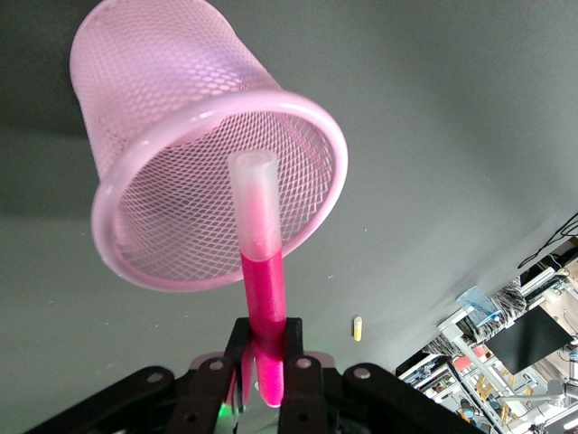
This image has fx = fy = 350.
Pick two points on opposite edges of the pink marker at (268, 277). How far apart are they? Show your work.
Real size ≈ 1.4 cm
Edge pixels: (244, 279), (282, 277)
Size in pixels = √((282 − 244)² + (279 − 277)²) = 38 px
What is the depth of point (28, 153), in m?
0.169
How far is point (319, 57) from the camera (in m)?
0.208
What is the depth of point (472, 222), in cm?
60.1
